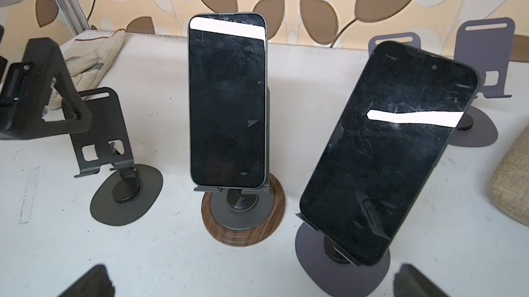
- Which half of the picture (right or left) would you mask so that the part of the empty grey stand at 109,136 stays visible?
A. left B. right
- B
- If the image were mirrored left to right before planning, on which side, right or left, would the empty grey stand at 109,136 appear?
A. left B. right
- B
